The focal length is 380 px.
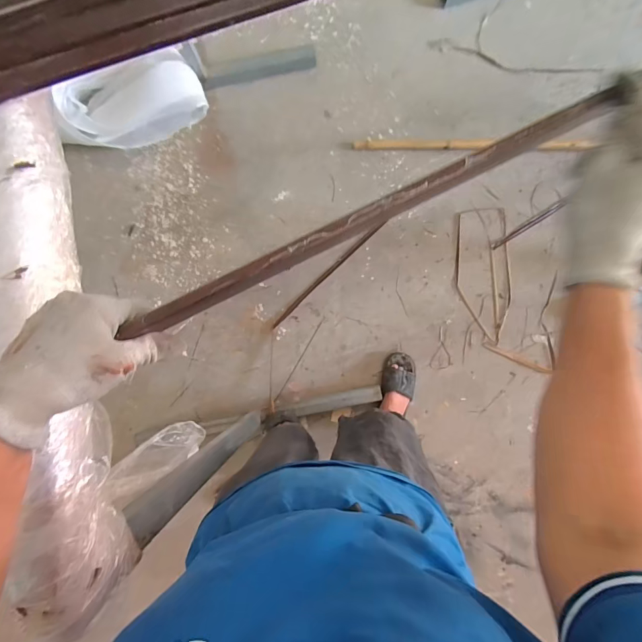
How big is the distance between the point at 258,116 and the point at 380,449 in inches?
45.11

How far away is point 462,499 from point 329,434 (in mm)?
466

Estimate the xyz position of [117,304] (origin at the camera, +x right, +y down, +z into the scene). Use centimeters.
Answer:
(-15.4, -1.2, 28.6)

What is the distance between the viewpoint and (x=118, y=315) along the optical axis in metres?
0.283

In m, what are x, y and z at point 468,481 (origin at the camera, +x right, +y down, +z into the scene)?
(0.462, 0.502, 1.185)

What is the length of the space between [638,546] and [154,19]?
56.6 centimetres

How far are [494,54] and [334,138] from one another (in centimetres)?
59.1

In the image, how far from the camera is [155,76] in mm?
1224

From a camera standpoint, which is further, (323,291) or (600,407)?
(323,291)

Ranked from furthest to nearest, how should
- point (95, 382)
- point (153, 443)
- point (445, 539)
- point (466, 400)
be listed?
1. point (466, 400)
2. point (153, 443)
3. point (445, 539)
4. point (95, 382)

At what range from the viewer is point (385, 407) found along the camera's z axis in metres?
1.175

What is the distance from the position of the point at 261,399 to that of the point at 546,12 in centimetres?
156.0

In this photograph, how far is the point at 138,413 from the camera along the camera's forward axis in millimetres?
1263

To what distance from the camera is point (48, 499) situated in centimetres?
32.2

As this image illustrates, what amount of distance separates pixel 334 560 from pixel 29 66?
489 mm

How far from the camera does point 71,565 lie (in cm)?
32.6

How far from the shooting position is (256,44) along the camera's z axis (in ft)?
4.221

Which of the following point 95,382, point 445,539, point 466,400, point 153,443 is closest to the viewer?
point 95,382

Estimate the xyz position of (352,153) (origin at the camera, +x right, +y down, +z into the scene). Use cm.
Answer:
(10.6, -55.5, 125.8)

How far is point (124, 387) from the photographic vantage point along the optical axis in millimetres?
1258

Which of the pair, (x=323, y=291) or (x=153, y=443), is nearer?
(x=153, y=443)

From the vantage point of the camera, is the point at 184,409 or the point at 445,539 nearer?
the point at 445,539

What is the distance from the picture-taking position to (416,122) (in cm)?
125.7
